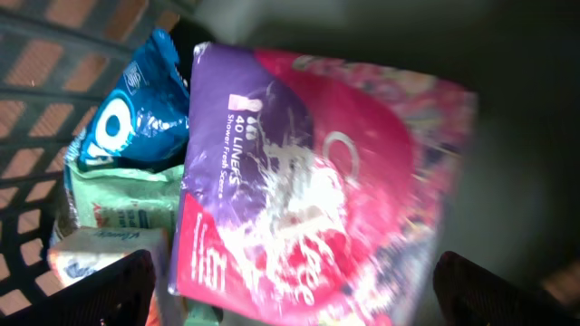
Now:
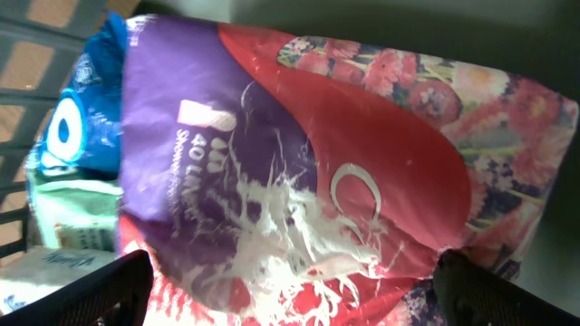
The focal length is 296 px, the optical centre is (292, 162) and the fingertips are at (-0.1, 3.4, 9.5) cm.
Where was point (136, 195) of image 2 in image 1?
[198, 163]
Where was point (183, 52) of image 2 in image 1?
[231, 65]
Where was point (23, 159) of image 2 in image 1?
[59, 152]
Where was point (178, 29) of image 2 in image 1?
[227, 52]
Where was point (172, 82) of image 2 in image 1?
[223, 84]
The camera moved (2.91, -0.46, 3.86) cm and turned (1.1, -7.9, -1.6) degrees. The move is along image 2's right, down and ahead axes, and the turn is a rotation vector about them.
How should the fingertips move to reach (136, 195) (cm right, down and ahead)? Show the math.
In image 1: (198, 163)
Lens distortion: small
With the camera's turn undone = (198, 163) rotated by (-1.1, 7.9, 1.6) degrees = (241, 167)
Shift in x = 241 − 136 = 105 px
Pixels from centre = 241 − 292 = -51 px
Depth = (focal length × move right − pixels from centre × move ahead) ÷ shift = (296 × 2.91 − (-51) × 3.86) ÷ 105 = (861.36 − (-196.86)) ÷ 105 = 1058.22 ÷ 105 = 10.1 cm
Right of the camera = (x − centre x) × depth ÷ focal length = (136 − 292) × 10.1 ÷ 296 = -5.3 cm
Down from the camera = (y − centre y) × depth ÷ focal length = (195 − 162) × 10.1 ÷ 296 = 1.1 cm
Offset = (right, down, depth) − fingertips = (-5.3, 1.1, 10.1) − (-0.1, 3.4, 9.5) = (-5.2, -2.3, 0.6) cm
Between the fingers? no
